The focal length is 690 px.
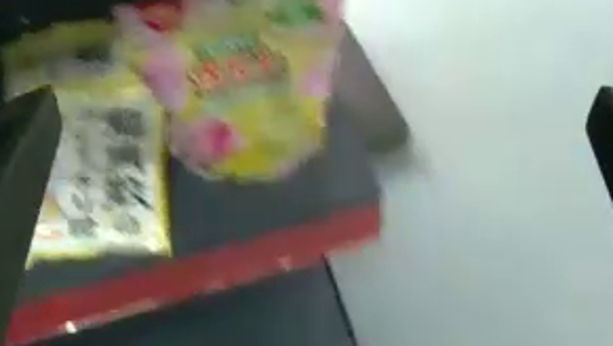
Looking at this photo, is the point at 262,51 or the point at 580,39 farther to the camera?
the point at 580,39

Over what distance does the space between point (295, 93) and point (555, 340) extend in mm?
834

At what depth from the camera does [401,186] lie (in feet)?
4.368

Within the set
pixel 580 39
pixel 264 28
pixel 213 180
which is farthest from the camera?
pixel 580 39

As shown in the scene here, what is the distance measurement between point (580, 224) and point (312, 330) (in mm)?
594

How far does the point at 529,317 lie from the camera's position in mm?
1236

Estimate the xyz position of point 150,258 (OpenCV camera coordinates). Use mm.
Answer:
(-140, 78, 627)

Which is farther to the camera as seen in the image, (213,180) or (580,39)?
(580,39)

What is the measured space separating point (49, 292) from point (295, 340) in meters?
0.489

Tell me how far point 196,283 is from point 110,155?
0.147m

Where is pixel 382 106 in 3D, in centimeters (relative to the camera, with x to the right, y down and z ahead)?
(15.1, -13.1, 138.3)

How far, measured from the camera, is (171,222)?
2.126ft

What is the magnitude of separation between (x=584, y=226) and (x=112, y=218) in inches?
38.84

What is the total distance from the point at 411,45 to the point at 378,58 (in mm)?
85

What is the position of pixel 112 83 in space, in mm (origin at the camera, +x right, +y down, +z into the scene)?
(-199, -92, 705)

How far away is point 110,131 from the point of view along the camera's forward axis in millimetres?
670

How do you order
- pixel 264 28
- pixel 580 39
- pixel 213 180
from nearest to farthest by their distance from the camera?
1. pixel 264 28
2. pixel 213 180
3. pixel 580 39

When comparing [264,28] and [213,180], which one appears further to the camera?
[213,180]

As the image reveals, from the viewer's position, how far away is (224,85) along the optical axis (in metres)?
0.582

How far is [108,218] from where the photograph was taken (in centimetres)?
62.4

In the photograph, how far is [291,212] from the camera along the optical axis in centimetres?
66.4

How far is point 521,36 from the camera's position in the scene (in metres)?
1.549

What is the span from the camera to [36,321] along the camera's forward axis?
62.2 centimetres
